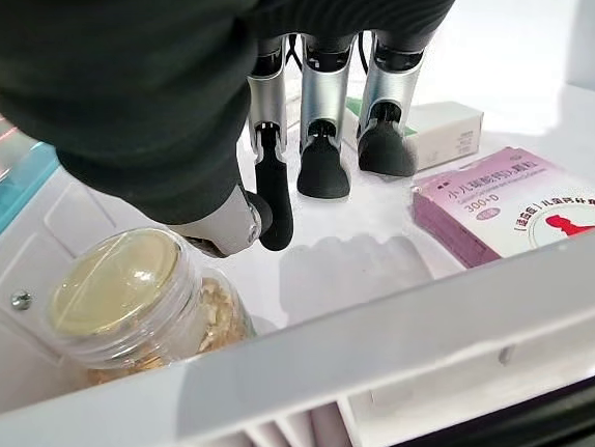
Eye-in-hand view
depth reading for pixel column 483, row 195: 184 millimeters
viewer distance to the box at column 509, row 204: 175 millimeters
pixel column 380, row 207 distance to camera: 239 millimeters
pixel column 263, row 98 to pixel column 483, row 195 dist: 140 millimeters
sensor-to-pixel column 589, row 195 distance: 163 millimeters
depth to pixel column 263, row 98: 118 millimeters
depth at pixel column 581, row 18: 261 millimeters
